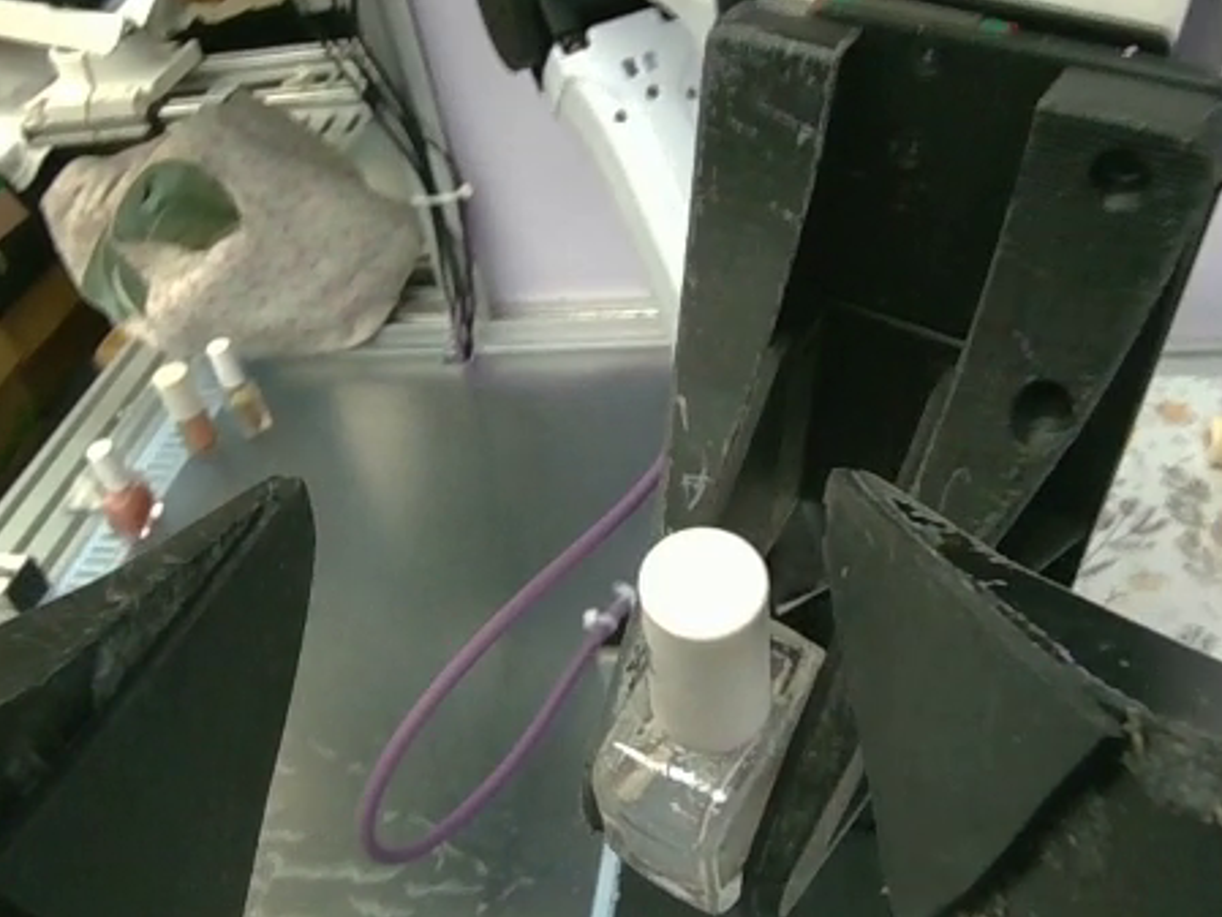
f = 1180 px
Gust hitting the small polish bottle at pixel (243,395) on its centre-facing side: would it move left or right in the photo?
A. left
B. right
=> A. left
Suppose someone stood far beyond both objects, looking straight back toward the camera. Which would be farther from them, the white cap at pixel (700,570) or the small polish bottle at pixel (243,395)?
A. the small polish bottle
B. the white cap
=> B. the white cap
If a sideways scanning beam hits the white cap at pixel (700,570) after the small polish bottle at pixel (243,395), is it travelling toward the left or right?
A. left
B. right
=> B. right
